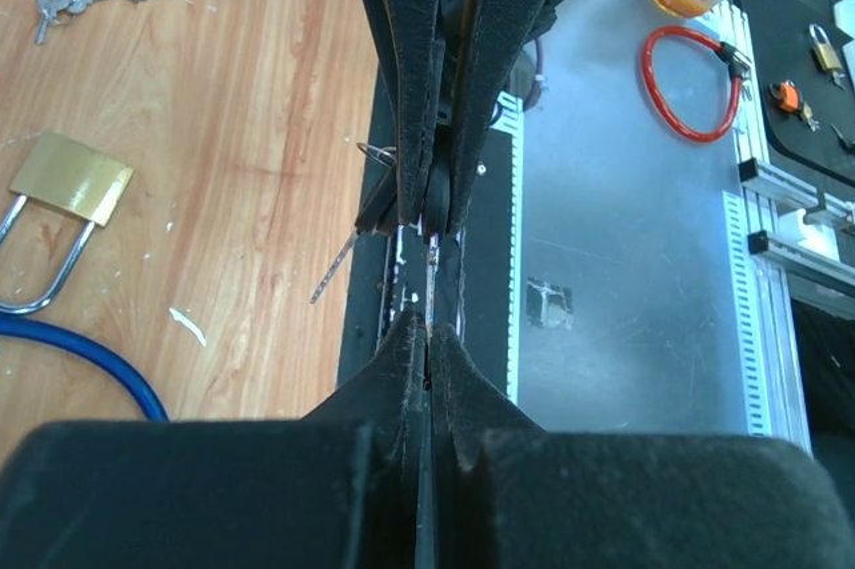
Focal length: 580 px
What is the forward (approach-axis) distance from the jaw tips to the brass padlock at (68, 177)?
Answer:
approx. 0.186 m
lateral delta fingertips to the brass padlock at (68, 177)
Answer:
left: 0.232 m
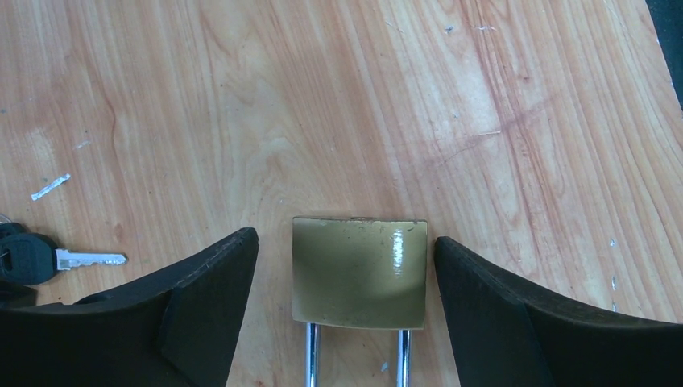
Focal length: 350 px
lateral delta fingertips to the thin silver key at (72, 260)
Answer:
left: 0.141 m
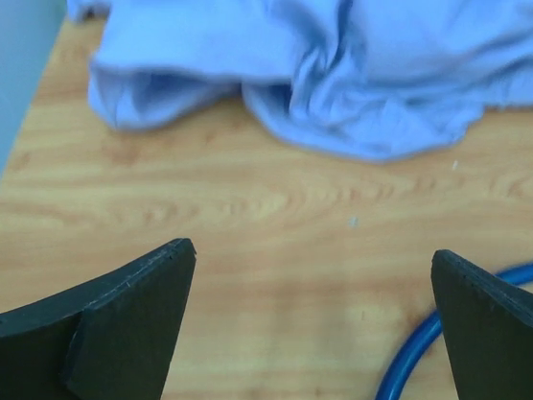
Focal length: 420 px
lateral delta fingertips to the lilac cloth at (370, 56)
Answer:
right: 0.035 m
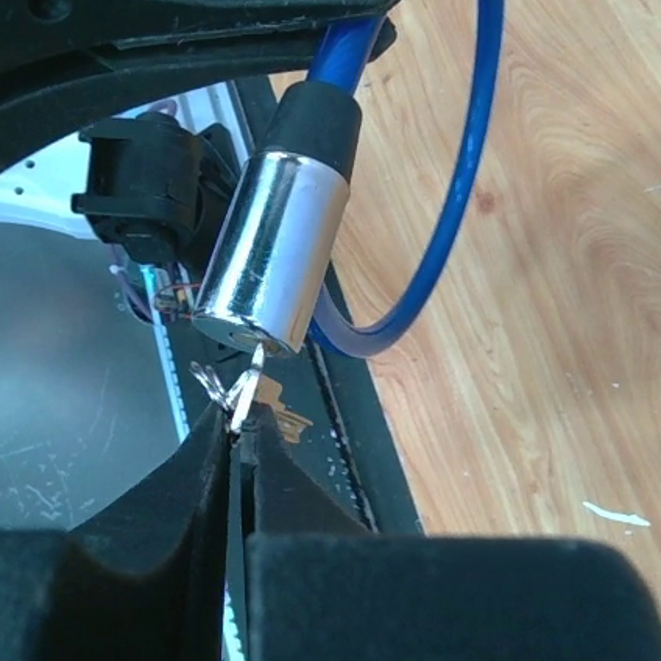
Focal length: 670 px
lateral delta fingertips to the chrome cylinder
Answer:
right: 0.006 m
